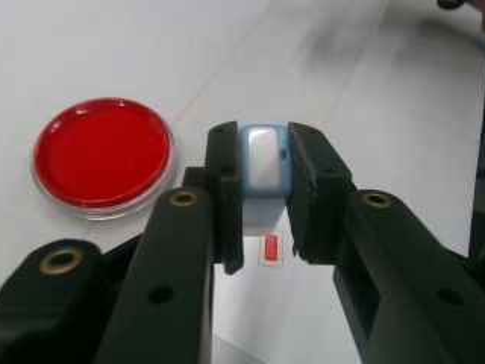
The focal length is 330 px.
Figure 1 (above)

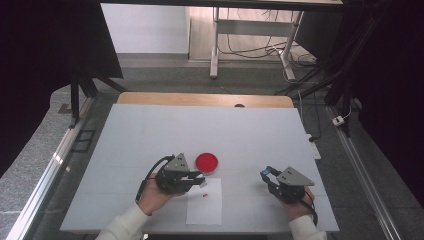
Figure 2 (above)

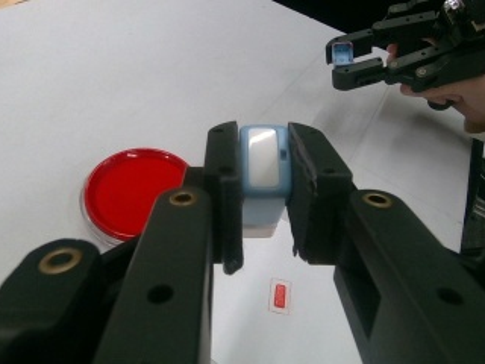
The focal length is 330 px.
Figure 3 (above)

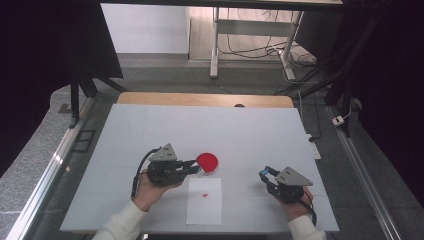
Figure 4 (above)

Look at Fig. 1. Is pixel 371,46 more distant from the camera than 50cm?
No
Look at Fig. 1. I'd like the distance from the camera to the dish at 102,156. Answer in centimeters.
The distance from the camera to the dish at 102,156 is 18.9cm.
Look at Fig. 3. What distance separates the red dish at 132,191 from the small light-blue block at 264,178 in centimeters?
The segment joining the red dish at 132,191 and the small light-blue block at 264,178 has a length of 14.3cm.
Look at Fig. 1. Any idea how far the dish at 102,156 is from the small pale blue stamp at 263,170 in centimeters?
A string stretched from the dish at 102,156 to the small pale blue stamp at 263,170 would measure 12.3cm.
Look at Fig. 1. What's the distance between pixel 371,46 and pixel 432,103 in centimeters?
Between pixel 371,46 and pixel 432,103, the distance is 7.4cm.
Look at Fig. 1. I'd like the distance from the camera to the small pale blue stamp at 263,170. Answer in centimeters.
From the lens, the small pale blue stamp at 263,170 is about 10.3cm away.
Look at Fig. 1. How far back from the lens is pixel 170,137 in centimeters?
From the lens, pixel 170,137 is about 19.9cm away.
